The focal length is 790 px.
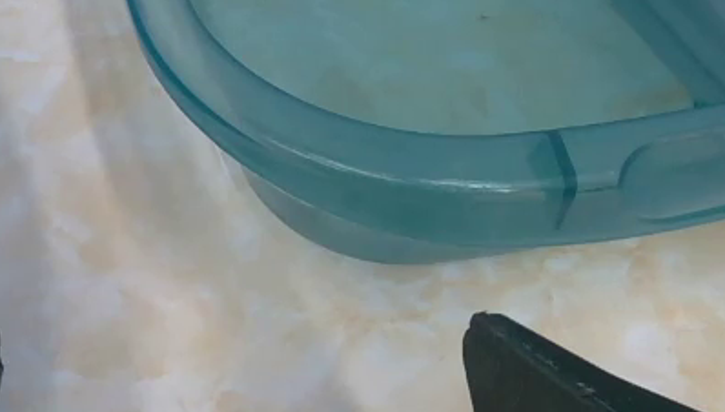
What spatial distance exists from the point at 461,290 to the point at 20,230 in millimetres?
138

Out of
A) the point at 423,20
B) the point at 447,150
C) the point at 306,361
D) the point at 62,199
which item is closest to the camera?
the point at 447,150

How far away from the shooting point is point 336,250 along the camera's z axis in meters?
0.24

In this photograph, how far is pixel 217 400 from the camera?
0.701 feet

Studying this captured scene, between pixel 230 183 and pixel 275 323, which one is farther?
pixel 230 183

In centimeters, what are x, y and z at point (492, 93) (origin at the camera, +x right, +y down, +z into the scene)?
(4.5, -3.9, 28.6)

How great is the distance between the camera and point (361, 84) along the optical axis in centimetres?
28.3

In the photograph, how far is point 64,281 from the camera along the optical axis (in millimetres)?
229

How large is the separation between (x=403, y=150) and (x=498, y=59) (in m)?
0.15

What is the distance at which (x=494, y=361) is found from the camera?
0.14 m

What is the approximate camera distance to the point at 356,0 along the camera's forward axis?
30.7cm

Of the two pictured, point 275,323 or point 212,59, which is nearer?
point 212,59

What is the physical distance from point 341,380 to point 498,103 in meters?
0.12

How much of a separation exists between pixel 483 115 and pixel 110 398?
0.510 feet

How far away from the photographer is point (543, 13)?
31.2cm

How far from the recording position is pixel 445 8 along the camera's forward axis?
310mm

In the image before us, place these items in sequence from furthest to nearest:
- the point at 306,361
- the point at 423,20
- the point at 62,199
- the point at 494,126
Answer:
the point at 423,20
the point at 494,126
the point at 62,199
the point at 306,361

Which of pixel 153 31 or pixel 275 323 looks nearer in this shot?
pixel 153 31

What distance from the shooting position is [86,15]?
0.962ft

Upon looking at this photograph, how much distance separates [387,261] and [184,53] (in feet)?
0.32

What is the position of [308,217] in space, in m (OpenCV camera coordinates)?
(-0.017, 0.004, 0.236)

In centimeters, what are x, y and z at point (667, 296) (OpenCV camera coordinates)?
(9.0, 2.7, 24.8)

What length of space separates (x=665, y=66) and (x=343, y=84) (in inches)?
4.61
